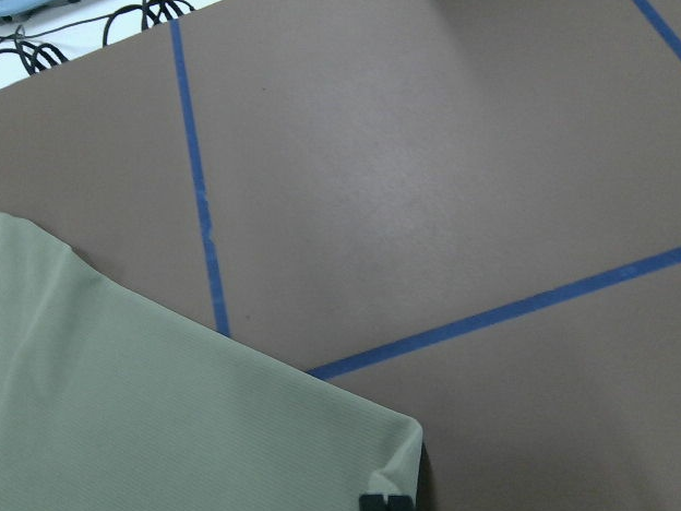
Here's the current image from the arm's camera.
which farther pixel (72, 83) or pixel (402, 387) = pixel (72, 83)
closer to viewer pixel (297, 11) vs pixel (126, 268) = pixel (126, 268)
distance camera to pixel (590, 147) (centimetres) = 38
